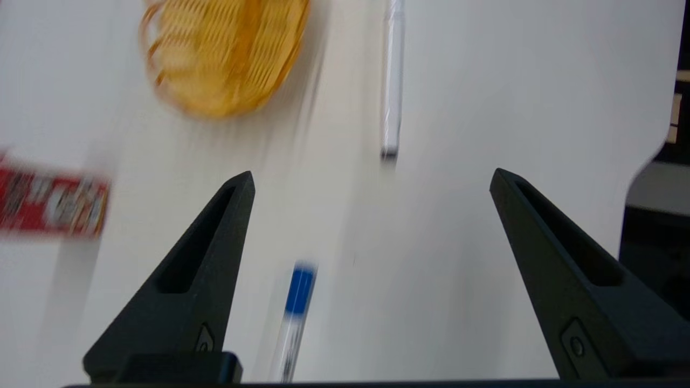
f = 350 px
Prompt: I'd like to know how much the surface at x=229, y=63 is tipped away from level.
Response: 14 deg

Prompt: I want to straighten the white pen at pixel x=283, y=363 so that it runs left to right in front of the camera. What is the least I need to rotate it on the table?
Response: 77 deg

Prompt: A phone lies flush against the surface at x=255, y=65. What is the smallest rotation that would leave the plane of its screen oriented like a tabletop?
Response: 9 deg

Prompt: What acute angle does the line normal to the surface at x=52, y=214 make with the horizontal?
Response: 2 deg

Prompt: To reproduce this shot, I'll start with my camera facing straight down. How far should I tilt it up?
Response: 9 deg

